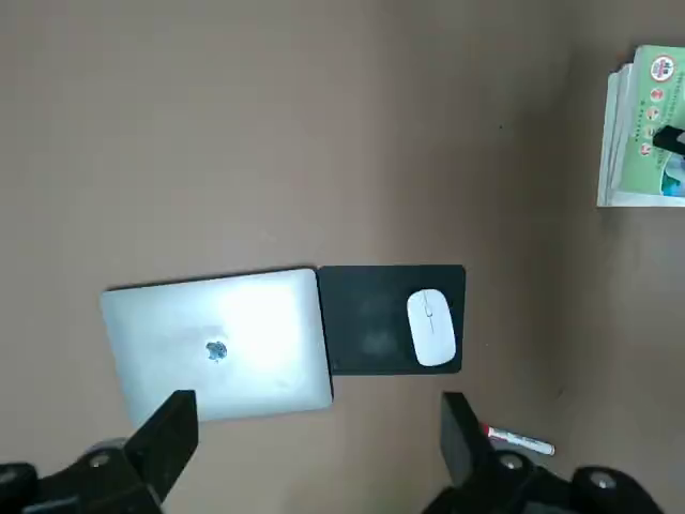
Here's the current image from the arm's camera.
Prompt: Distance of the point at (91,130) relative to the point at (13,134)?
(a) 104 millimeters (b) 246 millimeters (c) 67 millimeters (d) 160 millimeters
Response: a

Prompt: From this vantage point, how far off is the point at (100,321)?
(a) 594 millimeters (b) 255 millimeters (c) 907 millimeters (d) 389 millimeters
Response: a

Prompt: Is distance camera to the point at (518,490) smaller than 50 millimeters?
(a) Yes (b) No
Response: b

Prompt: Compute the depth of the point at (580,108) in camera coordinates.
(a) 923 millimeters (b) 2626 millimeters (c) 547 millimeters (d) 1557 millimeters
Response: c

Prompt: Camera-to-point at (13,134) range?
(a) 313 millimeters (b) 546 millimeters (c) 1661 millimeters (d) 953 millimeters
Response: b

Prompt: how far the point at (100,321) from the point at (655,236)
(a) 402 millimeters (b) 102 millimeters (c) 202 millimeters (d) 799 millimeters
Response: d

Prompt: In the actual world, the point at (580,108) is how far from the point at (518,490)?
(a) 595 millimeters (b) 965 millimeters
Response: a

